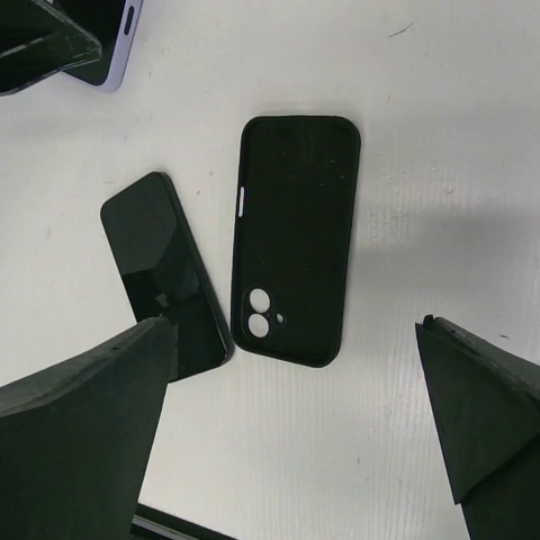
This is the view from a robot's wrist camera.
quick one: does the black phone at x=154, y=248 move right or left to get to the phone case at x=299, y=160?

right

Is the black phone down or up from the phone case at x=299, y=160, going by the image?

down

